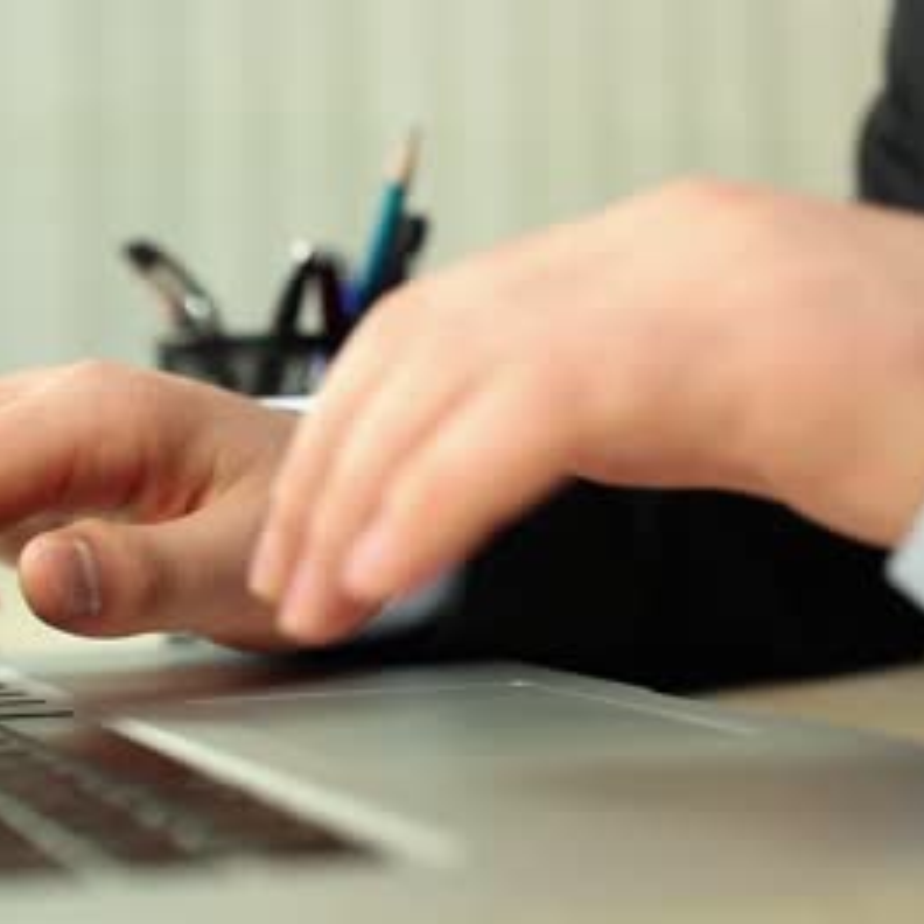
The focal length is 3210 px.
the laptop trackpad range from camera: 18.0 inches
